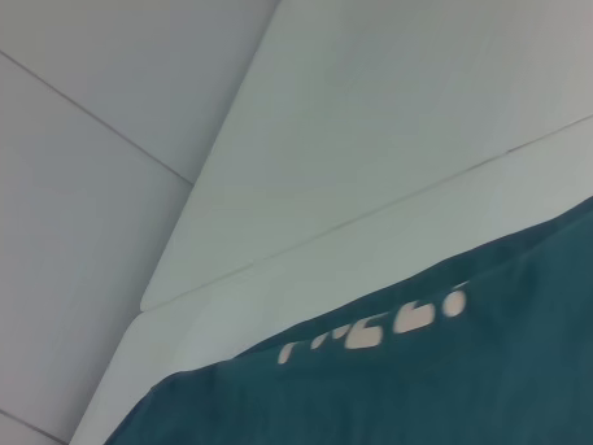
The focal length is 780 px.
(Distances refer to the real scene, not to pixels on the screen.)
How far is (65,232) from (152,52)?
293mm

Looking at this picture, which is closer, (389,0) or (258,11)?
(389,0)

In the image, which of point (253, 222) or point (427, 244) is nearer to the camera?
point (427, 244)

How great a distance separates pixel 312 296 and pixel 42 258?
1.500 ft

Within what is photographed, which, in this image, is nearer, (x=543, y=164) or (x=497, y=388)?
(x=497, y=388)

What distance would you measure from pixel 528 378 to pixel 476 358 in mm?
39

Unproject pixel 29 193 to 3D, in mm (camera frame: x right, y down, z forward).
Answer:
(-325, -35, 946)

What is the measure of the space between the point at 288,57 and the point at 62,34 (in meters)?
0.29

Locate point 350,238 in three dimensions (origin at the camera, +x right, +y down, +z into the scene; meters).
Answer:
(0.042, 0.012, 0.612)

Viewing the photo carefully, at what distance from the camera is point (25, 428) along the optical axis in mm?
878

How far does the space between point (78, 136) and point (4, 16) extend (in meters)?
0.17

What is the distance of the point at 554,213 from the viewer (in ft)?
1.43

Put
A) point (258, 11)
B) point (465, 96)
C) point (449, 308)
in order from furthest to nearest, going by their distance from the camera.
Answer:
point (258, 11)
point (465, 96)
point (449, 308)

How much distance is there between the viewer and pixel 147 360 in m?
0.83

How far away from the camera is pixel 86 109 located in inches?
39.99

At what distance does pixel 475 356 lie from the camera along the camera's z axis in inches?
16.28

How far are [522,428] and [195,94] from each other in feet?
2.78

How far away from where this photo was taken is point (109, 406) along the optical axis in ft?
2.77

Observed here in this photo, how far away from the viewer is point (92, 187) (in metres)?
1.00

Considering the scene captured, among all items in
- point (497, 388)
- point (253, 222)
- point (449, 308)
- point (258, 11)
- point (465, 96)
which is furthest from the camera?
point (258, 11)

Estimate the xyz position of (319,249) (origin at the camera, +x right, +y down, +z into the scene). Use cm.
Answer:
(1.9, 2.2, 64.5)

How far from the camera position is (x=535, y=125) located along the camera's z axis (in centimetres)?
50.0

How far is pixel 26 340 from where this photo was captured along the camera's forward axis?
0.90 m
